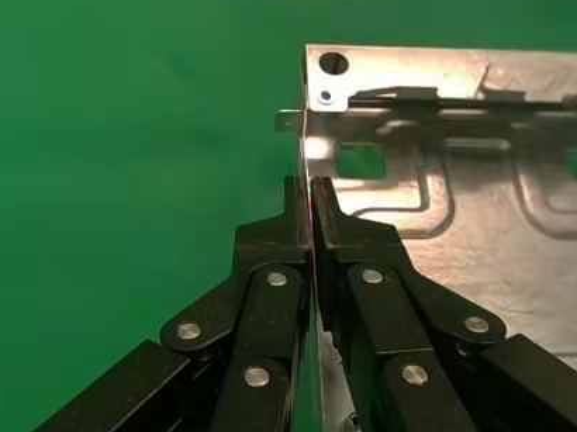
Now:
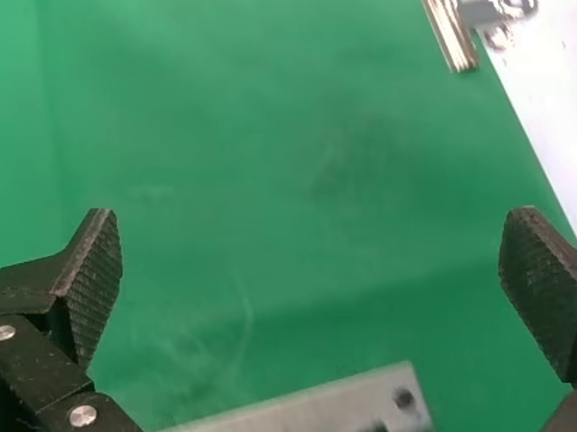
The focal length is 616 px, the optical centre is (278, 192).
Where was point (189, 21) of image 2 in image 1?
out of view
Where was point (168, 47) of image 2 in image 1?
out of view
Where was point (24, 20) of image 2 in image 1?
out of view
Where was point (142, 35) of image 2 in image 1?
out of view
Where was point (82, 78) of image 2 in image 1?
out of view
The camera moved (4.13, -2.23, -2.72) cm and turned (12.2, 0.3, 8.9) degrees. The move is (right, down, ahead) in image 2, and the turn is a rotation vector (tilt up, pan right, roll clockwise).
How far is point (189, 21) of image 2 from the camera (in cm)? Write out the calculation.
In image 1: out of view, so can't triangulate
Depth by eye ≈ 32.3 cm
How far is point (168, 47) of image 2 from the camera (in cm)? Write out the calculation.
In image 1: out of view, so can't triangulate
Depth by eye ≈ 31.5 cm
